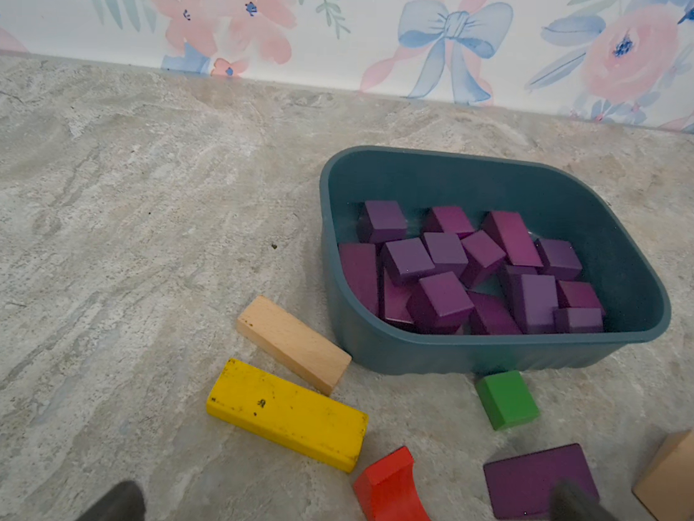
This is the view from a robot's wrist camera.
Question: An arrow in the image starts at the flat purple brick at pixel (524, 477) and ends at the red arch at pixel (395, 514). Ignoring vertical movement, which way does it point, right or left?
Answer: Left.

Question: If this photo were mirrored left-to-right, would the flat purple brick at pixel (524, 477) then appear to the right of the red arch at pixel (395, 514)?
Answer: No.

Question: Trimming the image from the bottom edge upward, which of the green cube at pixel (505, 398) or the red arch at pixel (395, 514) stays visible longer?
Answer: The green cube.

Question: To centre the green cube at pixel (505, 398), which direction would be productive to pan, left or right?
Answer: Right.

